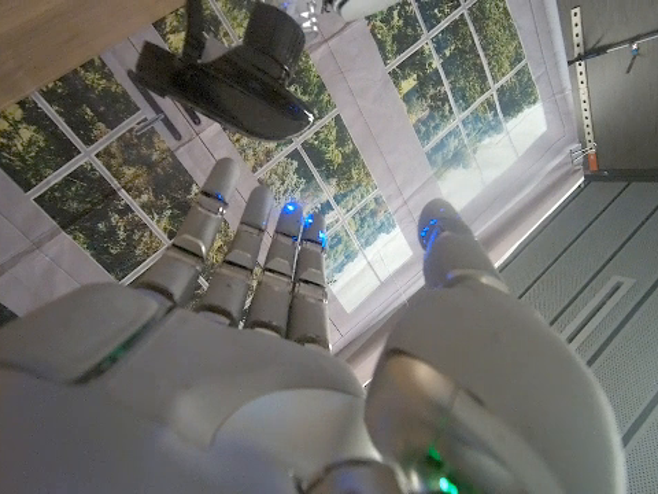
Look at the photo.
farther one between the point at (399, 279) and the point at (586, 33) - The point at (586, 33).
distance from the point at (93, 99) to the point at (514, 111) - 976 mm.
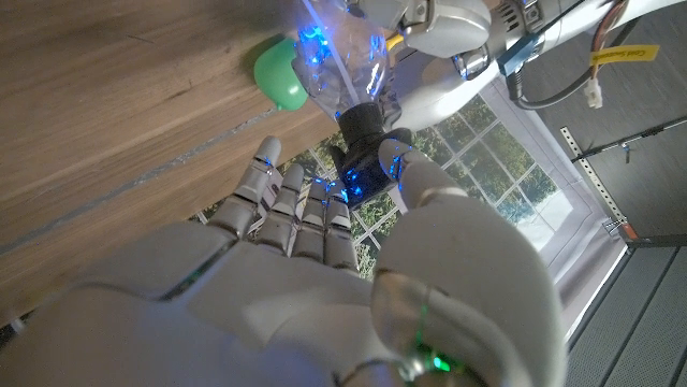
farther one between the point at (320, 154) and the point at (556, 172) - The point at (556, 172).
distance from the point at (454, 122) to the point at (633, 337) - 1478 mm.
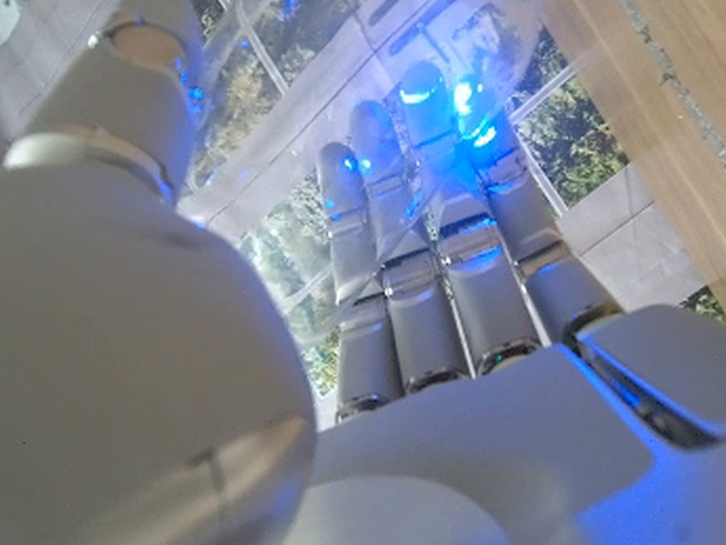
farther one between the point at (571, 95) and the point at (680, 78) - The point at (571, 95).
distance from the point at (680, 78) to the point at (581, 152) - 271 mm.
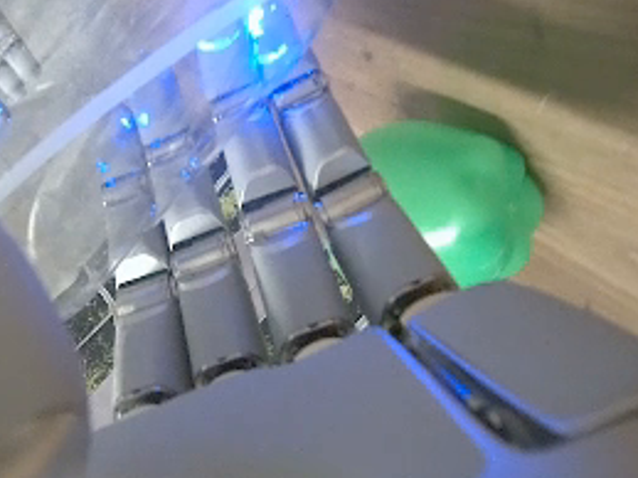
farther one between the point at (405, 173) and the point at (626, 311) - The point at (626, 311).
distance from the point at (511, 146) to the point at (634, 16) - 80 mm.
